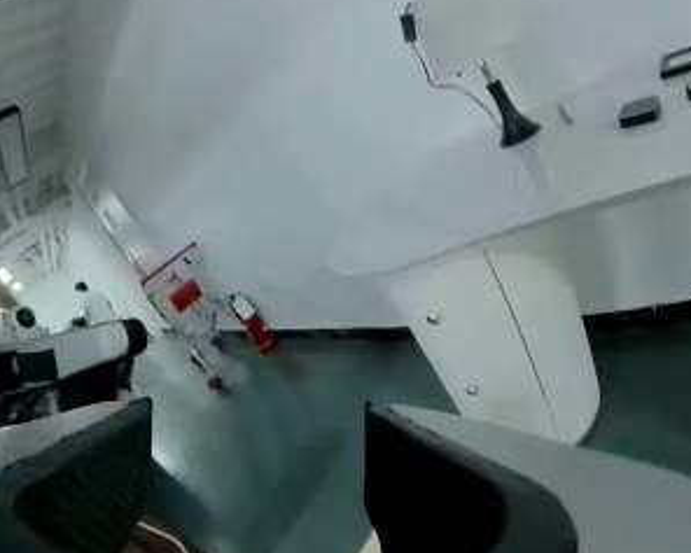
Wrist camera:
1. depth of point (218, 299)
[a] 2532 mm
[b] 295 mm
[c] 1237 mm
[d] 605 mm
a
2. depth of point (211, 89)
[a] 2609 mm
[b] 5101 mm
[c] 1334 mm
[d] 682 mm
c
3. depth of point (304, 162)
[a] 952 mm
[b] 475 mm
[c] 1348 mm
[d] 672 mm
c
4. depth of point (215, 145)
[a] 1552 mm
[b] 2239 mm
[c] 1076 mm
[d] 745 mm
a
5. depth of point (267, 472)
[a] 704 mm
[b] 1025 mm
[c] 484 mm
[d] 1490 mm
d
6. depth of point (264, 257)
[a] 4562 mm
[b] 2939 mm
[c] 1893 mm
c
